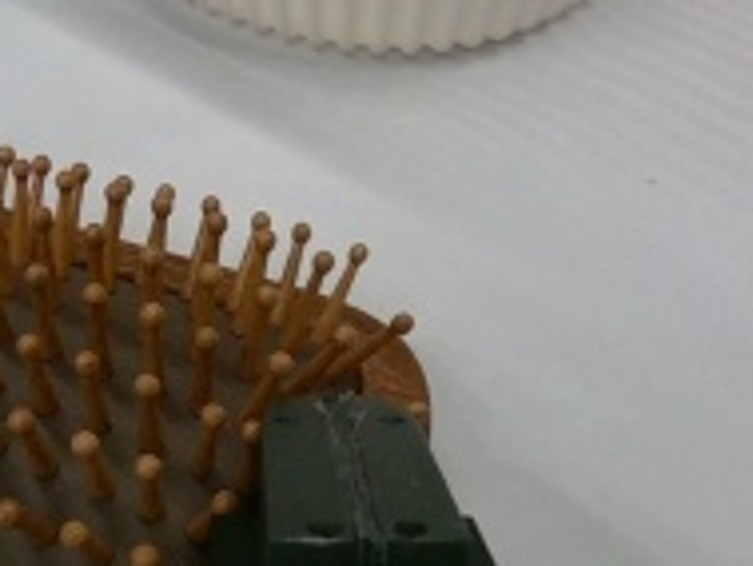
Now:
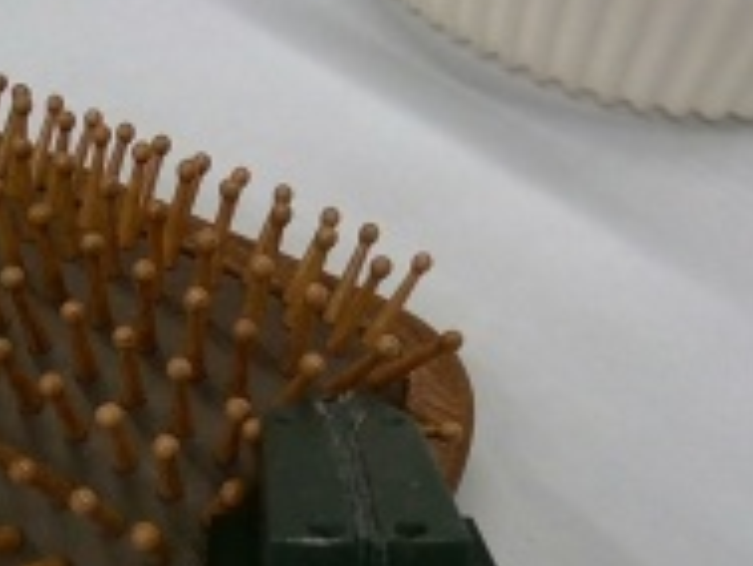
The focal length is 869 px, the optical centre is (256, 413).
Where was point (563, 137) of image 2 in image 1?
[308, 80]
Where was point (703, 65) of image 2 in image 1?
[413, 2]
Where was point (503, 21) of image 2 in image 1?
out of view
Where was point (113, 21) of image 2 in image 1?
out of view
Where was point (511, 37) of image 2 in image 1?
out of view
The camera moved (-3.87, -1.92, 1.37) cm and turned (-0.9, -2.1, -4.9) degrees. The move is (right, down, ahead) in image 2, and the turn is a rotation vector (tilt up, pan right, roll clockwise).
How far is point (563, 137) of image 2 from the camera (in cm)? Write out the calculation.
Match in image 1: (308, 80)
Lens distortion: small
Corrected for the turn = (308, 80) rotated by (0.9, 2.1, 4.9) degrees = (370, 70)
Disparity in x = 370 − 563 = -193 px
Pixels from centre = 370 − 256 = 114 px
Depth = (focal length × move right − pixels from centre × move ahead) ÷ disparity = (869 × (-3.87) − 114 × 1.37) ÷ (-193) = (-3363.03 − 156.18) ÷ (-193) = -3519.21 ÷ (-193) = 18.2 cm
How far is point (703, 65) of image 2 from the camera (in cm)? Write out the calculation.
Match in image 1: (413, 2)
Lens distortion: small
Corrected for the turn = (413, 2) rotated by (0.9, 2.1, 4.9) degrees = (483, -2)
Disparity in x = 483 − 703 = -220 px
Pixels from centre = 483 − 256 = 227 px
Depth = (focal length × move right − pixels from centre × move ahead) ÷ disparity = (869 × (-3.87) − 227 × 1.37) ÷ (-220) = (-3363.03 − 310.99) ÷ (-220) = -3674.02 ÷ (-220) = 16.7 cm
